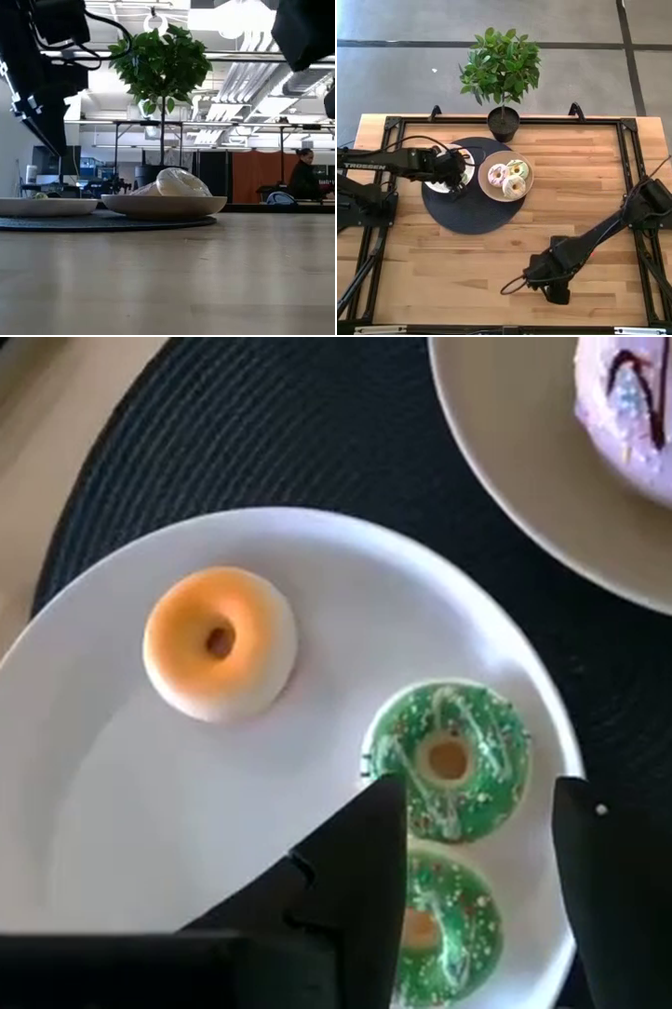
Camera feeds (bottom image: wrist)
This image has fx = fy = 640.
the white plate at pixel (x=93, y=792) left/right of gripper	left
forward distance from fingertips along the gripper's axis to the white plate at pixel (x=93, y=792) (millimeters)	96
